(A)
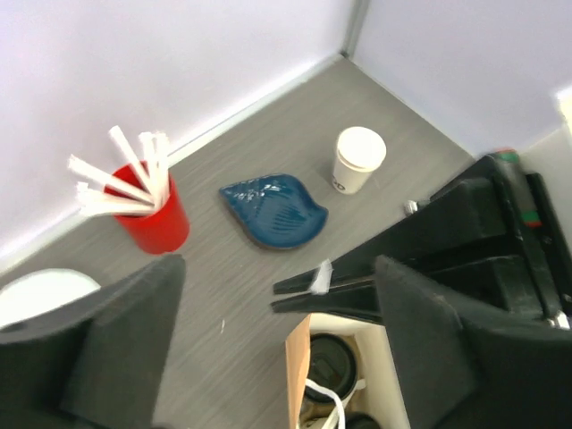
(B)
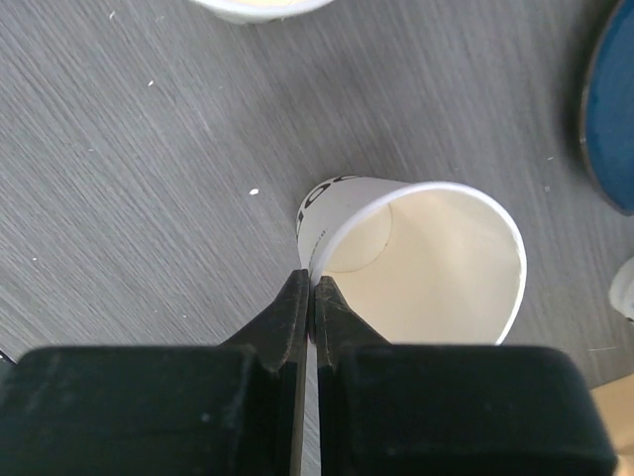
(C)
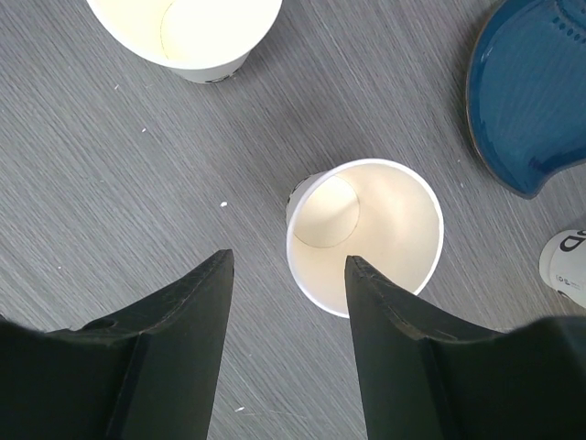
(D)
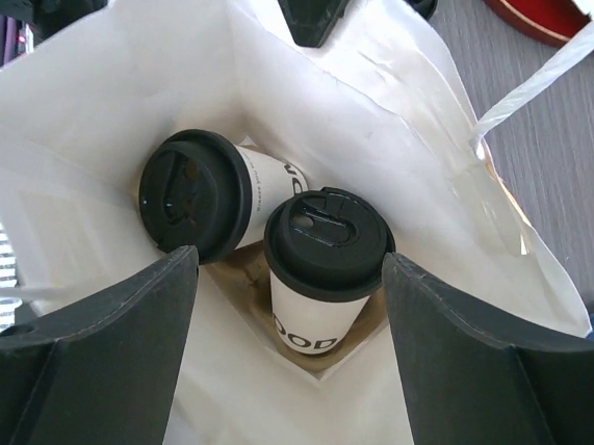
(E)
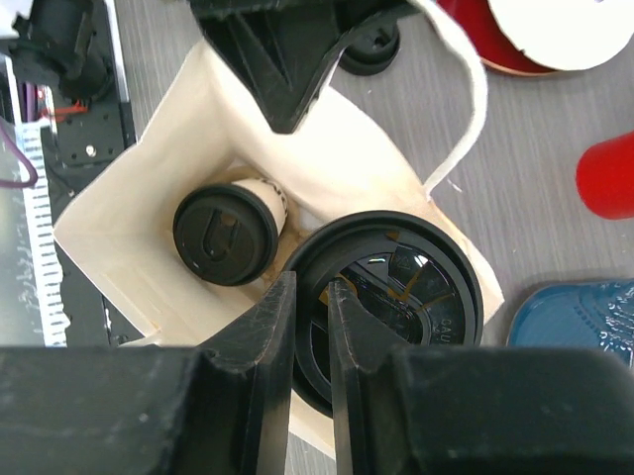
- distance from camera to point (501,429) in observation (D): 69 mm
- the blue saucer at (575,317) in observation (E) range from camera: 478 mm
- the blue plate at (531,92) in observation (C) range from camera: 296 mm
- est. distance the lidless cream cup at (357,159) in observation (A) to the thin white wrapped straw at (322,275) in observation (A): 487 mm
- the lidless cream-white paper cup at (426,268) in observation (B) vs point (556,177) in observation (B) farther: Point (556,177) in observation (B)
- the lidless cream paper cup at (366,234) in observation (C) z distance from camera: 281 mm
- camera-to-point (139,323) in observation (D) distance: 96 mm
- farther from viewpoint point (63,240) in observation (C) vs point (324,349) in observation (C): Point (324,349) in observation (C)
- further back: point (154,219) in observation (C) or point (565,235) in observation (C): Point (565,235) in observation (C)
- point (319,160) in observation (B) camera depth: 238 mm
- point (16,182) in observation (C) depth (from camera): 260 mm
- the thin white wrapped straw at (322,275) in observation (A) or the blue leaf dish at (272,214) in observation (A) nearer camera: The thin white wrapped straw
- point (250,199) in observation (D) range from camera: 251 mm
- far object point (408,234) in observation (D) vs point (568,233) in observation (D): Point (568,233) in observation (D)
